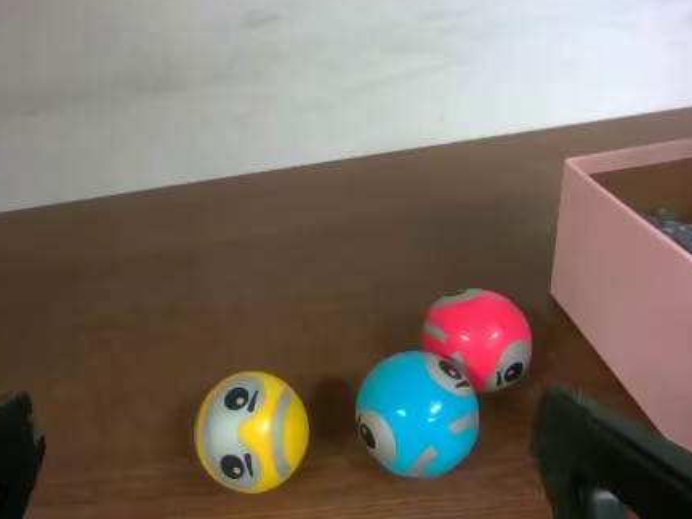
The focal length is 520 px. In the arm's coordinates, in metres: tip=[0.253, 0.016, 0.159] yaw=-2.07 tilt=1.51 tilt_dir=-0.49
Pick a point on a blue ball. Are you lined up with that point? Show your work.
Blue ball: pixel (415, 414)
Where the gripper would land if it went straight down: below the picture
Error right in the picture ≈ 0.037 m
Error up in the picture ≈ 0.097 m
Picture right, in the arm's axes = (cos(yaw), sin(yaw)) = (cos(-2.07), sin(-2.07)) = (-0.479, -0.878)
Picture up, in the arm's axes = (-sin(yaw), cos(yaw)) = (0.878, -0.479)
Move = error right * picture right + error up * picture up = 0.037 * (-0.479, -0.878) + 0.097 * (0.878, -0.479) = (0.067, -0.079) m
Goal = tip + move = (0.253, 0.016) + (0.067, -0.079) = (0.320, -0.063) m
Distance to move = sqrt(0.067^2 + (-0.079)^2) = 0.104 m
Lined up (within 0.02 m)? 0.104 >= 0.02, so no
